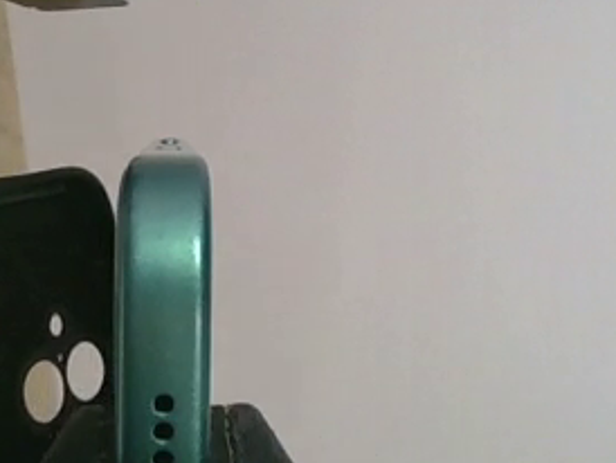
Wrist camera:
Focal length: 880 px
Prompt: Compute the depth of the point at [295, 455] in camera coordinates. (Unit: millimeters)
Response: 595

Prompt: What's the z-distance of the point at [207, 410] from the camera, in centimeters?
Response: 8.5

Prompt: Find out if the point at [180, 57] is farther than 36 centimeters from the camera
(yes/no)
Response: yes

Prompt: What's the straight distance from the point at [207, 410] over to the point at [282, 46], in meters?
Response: 0.527

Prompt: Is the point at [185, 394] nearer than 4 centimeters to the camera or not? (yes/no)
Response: no

